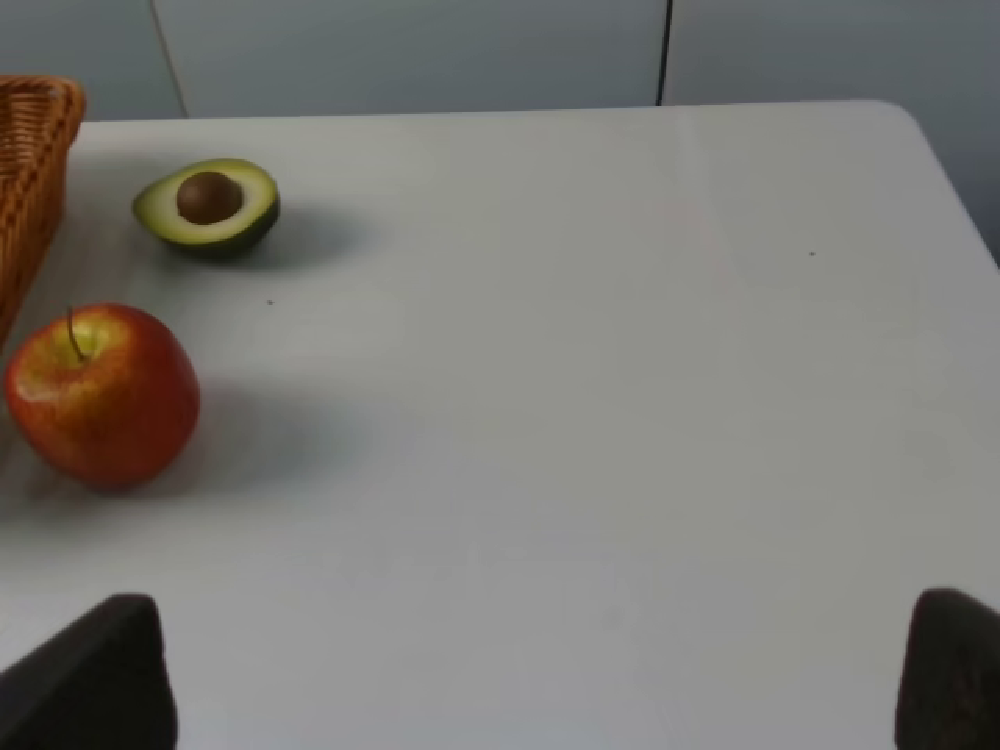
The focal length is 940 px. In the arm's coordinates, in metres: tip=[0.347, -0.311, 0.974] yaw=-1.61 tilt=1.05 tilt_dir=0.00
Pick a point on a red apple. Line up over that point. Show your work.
Red apple: at (103, 394)
Going straight down, the gripper lands: below the image
Error right in the image ~ -0.185 m
Error up in the image ~ 0.198 m
Image right, in the arm's axes = (cos(yaw), sin(yaw)) = (cos(-1.61), sin(-1.61)) = (-0.039, -0.999)
Image up, in the arm's axes = (-sin(yaw), cos(yaw)) = (0.999, -0.039)
Move = error right * image right + error up * image up = -0.185 * (-0.039, -0.999) + 0.198 * (0.999, -0.039) = (0.205, 0.177) m
New position = tip + move = (0.347, -0.311) + (0.205, 0.177) = (0.552, -0.134) m
Distance to move = sqrt(0.205**2 + 0.177**2) = 0.271 m
Lined up before moving (within 0.02 m)? 0.271 >= 0.02, so no
